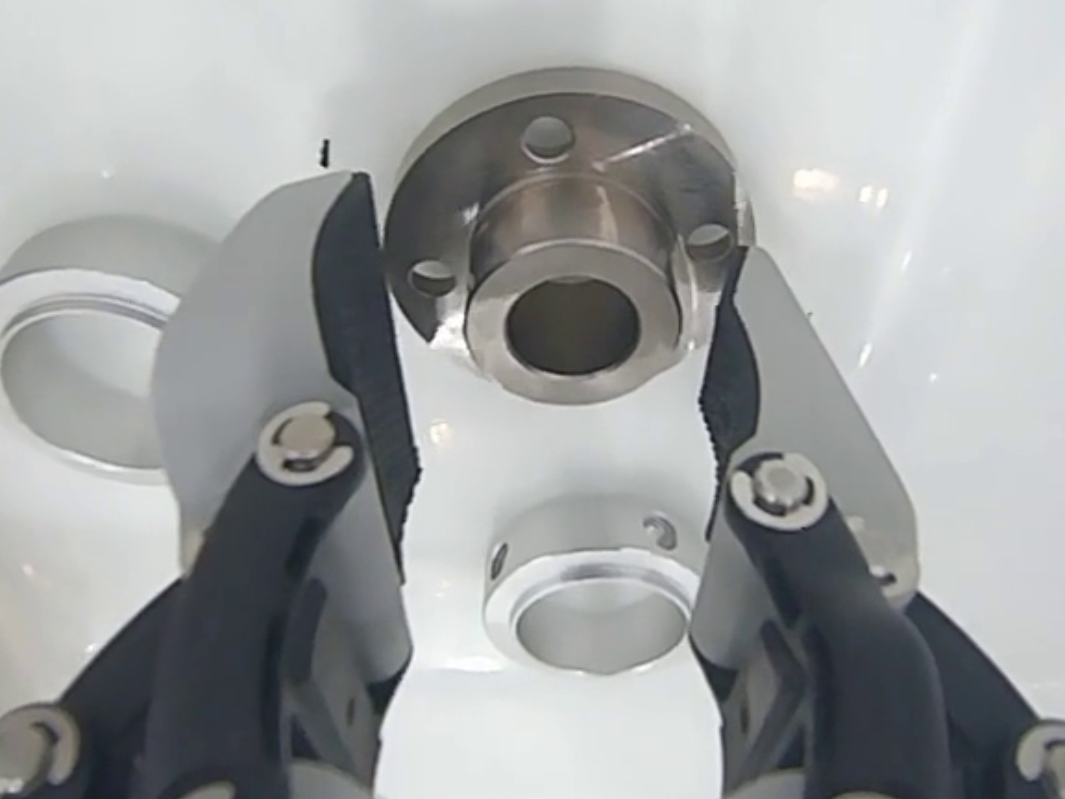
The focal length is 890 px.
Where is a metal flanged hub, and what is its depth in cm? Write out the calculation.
Pixel: (568, 222)
Endpoints: (496, 382), (630, 79)
Size in pixels = sqrt((630 - 496)^2 + (382 - 79)^2) = 331 px
Actual size: about 4.6 cm
Depth = focal length * actual size / size in pixels = 890 * 4.6 / 331 = 12.4 cm
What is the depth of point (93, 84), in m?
0.127
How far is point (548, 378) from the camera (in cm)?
12.7
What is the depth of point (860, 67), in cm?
12.7
